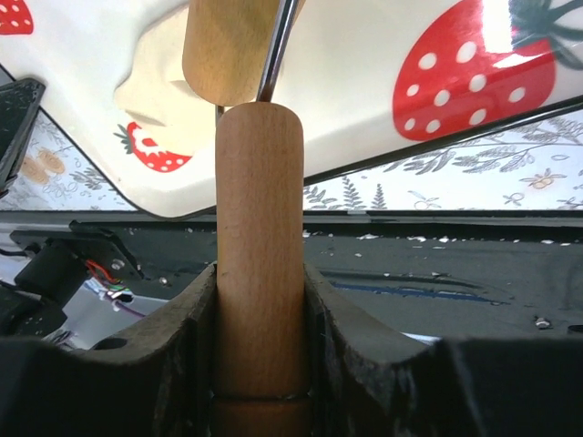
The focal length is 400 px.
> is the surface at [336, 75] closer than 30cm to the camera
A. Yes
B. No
A
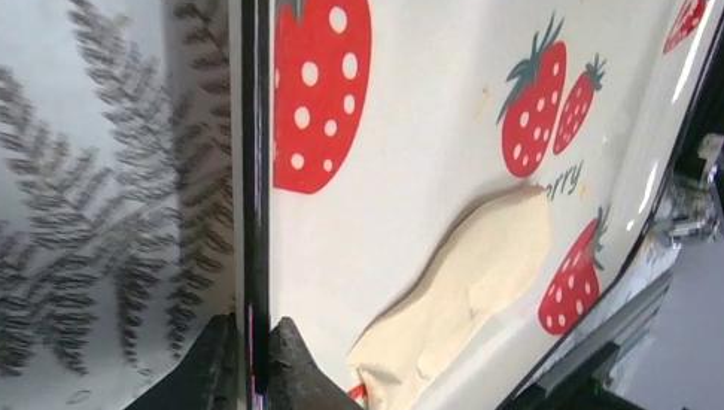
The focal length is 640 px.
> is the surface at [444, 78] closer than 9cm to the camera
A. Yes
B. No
B
